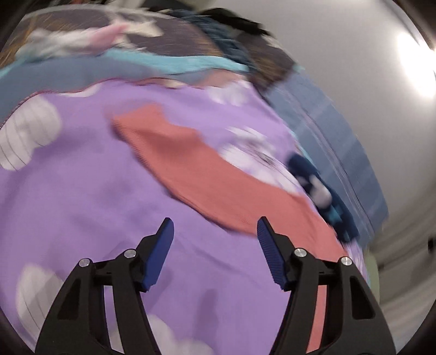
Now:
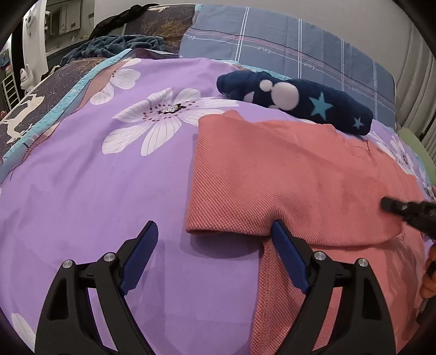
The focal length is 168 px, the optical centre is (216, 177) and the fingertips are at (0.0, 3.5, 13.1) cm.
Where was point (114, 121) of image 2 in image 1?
[229, 133]
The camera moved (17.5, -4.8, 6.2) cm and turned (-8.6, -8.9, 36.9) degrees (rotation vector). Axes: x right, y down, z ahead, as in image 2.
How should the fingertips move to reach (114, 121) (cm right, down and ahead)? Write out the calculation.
In image 1: (229, 133)
Lens distortion: too large to triangulate
Depth by eye ≈ 23.2 cm
Right of the camera ≈ -17.1 cm
Down from the camera ≈ -9.5 cm
From the fingertips = (right, down, depth) − fingertips = (-17.1, -9.5, 23.2) − (0.0, 3.5, 13.1) = (-17.1, -13.0, 10.1) cm
Is that point where the fingertips would close? no
